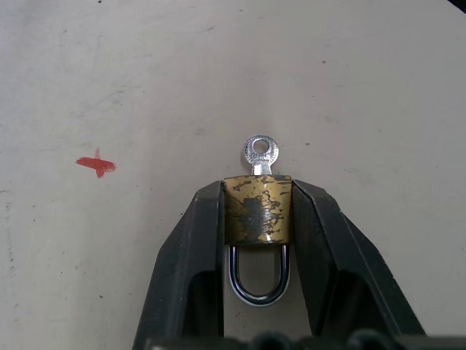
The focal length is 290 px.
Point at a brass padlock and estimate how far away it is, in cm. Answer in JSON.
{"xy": [258, 198], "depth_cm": 8.8}
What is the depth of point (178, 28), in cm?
13.6
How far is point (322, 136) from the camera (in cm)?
11.2
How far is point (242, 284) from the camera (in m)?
0.094
